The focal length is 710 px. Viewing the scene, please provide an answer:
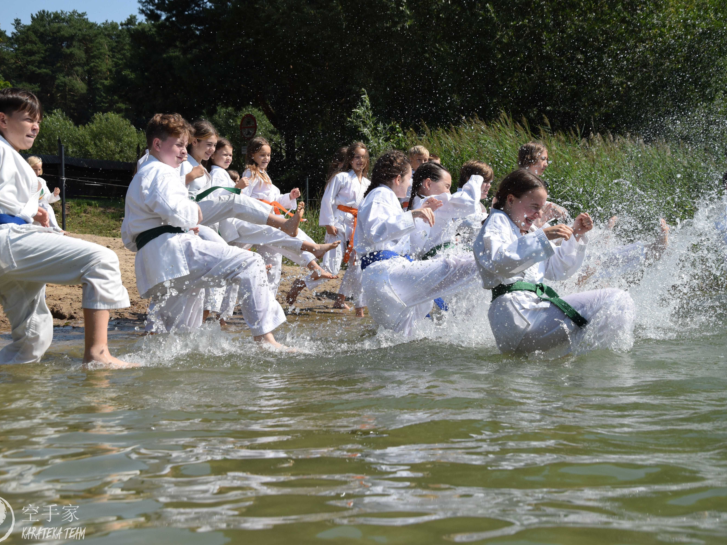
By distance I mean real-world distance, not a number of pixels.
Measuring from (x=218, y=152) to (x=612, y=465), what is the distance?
20.3ft

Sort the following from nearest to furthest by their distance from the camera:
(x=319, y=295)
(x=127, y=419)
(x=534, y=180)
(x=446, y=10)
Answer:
(x=127, y=419) → (x=534, y=180) → (x=319, y=295) → (x=446, y=10)

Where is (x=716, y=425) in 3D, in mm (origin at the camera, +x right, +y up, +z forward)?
(1531, -665, 3075)

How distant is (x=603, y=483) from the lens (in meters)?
2.43

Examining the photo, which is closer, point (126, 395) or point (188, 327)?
point (126, 395)

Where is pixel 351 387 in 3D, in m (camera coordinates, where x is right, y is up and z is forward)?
(-0.07, -0.66, 4.12)

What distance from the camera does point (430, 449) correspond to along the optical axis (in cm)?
284

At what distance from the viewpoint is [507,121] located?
51.5 feet

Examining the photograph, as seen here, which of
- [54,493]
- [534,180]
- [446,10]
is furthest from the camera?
[446,10]

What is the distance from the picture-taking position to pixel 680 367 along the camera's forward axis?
4.47 m

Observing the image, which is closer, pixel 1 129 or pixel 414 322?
pixel 1 129

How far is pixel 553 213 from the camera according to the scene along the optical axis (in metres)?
5.98

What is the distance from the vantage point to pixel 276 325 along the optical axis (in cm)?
564

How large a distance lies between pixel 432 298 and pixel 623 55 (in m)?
15.8

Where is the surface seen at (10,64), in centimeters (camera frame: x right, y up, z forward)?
(-2887, 1703, 5868)

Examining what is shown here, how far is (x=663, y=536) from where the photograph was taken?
202cm

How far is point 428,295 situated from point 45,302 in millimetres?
2997

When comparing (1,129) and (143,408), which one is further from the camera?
(1,129)

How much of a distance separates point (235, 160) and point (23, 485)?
28.6 m

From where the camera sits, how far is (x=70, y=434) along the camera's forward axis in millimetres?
3066

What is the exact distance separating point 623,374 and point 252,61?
942 inches

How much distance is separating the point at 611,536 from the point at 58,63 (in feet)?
223

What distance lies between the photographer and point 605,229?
6.93 metres
